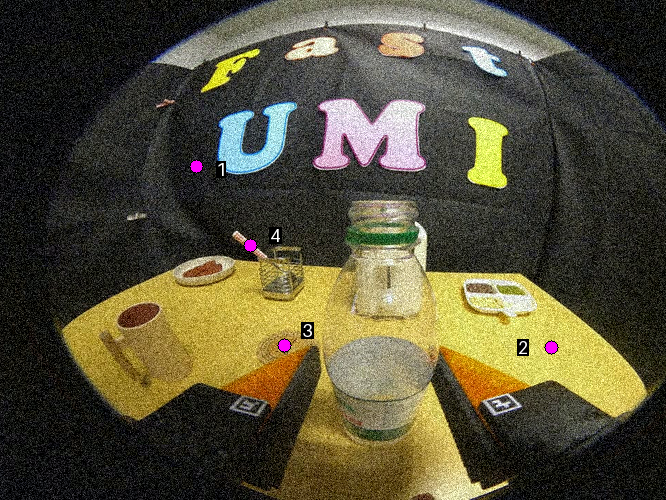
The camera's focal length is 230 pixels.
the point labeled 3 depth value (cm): 29.2
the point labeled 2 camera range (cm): 18.9
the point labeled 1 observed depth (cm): 77.7
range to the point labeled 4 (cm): 45.1
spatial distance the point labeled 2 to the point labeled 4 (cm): 58.6
